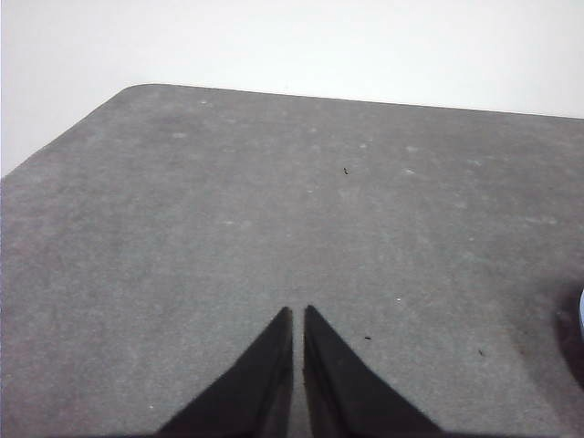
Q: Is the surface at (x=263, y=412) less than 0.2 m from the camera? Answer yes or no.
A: yes
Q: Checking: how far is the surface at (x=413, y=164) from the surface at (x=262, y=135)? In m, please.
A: 0.200
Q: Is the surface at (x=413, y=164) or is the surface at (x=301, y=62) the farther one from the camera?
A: surface at (x=301, y=62)
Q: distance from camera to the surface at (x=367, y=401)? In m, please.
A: 0.074
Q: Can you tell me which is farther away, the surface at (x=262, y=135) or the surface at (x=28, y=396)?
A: surface at (x=262, y=135)
